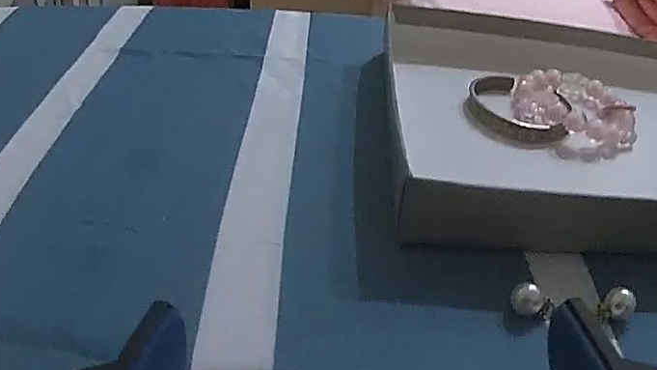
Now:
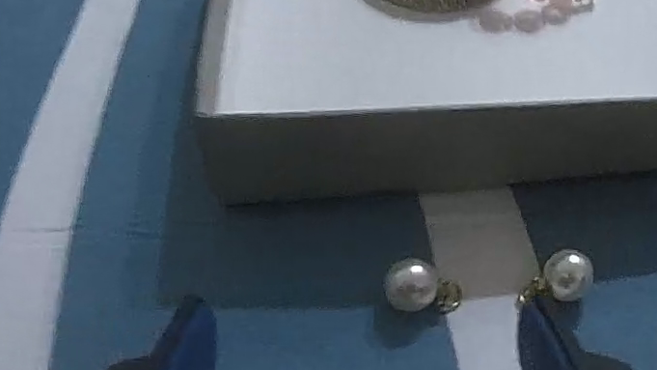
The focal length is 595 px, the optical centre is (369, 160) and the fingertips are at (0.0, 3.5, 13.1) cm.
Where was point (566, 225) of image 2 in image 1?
[615, 278]
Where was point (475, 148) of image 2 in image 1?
[565, 224]
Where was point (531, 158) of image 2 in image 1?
[597, 235]
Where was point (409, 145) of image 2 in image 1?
[527, 216]
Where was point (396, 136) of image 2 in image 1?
[523, 208]
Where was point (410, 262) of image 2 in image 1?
[528, 284]
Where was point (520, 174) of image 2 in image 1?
[588, 245]
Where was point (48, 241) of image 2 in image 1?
[263, 250]
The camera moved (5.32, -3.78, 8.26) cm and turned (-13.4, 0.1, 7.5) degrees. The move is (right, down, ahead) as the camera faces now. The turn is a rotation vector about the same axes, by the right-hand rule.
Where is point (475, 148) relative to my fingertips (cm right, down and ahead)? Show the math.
Match in image 1: (565, 224)
Lens distortion: small
Without the rotation = (565, 224) rotated by (13.4, -0.1, -7.5) degrees = (563, 58)
Shift in y = 58 - 148 = -90 px
Pixels from centre = 58 - 160 = -102 px
Depth = (focal length * move down - pixels from centre * move ahead) / shift = (595 * (-3.78) - (-102) * 8.26) / (-90) = (-2249.1 - (-842.52)) / (-90) = -1406.58 / (-90) = 15.6 cm
Right of the camera = (x - centre x) * depth / focal length = (475 - 369) * 15.6 / 595 = 2.8 cm
Down from the camera = (y - centre y) * depth / focal length = (148 - 160) * 15.6 / 595 = -0.3 cm
Offset = (right, down, depth) - fingertips = (2.8, -0.3, 15.6) - (0.0, 3.5, 13.1) = (2.8, -3.8, 2.5) cm
Between the fingers? no
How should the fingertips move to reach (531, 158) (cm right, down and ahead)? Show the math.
Match in image 1: (597, 235)
Lens distortion: noticeable, but triangulation still works here
Without the rotation = (597, 235) rotated by (13.4, -0.1, -7.5) degrees = (595, 65)
Shift in y = 65 - 158 = -93 px
Pixels from centre = 65 - 160 = -95 px
Depth = (focal length * move down - pixels from centre * move ahead) / shift = (595 * (-3.78) - (-95) * 8.26) / (-93) = (-2249.1 - (-784.7)) / (-93) = -1464.4 / (-93) = 15.7 cm
Right of the camera = (x - centre x) * depth / focal length = (531 - 369) * 15.7 / 595 = 4.3 cm
Down from the camera = (y - centre y) * depth / focal length = (158 - 160) * 15.7 / 595 = -0.1 cm
Offset = (right, down, depth) - fingertips = (4.3, -0.1, 15.7) - (0.0, 3.5, 13.1) = (4.3, -3.6, 2.6) cm
Between the fingers? no
